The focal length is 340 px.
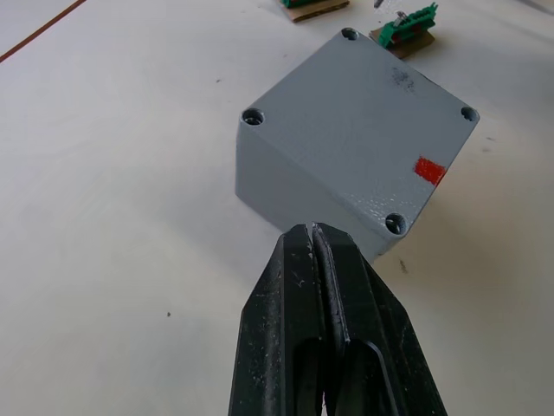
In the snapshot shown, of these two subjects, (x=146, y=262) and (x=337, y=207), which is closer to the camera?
(x=337, y=207)

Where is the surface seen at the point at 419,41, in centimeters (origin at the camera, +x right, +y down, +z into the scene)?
(10.2, -11.9, 23.8)

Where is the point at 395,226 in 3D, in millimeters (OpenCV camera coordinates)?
(42, 6, 119)

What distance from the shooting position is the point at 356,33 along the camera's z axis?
155mm

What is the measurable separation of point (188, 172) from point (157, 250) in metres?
0.042

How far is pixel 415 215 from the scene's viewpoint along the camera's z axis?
0.119 m

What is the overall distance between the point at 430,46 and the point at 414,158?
0.517ft

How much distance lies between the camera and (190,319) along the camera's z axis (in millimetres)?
144

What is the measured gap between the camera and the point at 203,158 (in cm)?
17.5

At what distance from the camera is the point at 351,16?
241 millimetres

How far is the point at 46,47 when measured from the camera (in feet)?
0.614

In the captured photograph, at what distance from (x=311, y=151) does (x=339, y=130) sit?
0.016 m

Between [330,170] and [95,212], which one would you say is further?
[95,212]

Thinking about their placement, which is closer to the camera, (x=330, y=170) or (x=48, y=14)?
(x=330, y=170)

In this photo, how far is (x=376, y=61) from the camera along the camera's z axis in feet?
0.488

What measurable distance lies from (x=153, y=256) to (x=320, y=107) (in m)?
0.096

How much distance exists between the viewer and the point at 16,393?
12.5 centimetres

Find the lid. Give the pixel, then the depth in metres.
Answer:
[358,131], 0.130 metres
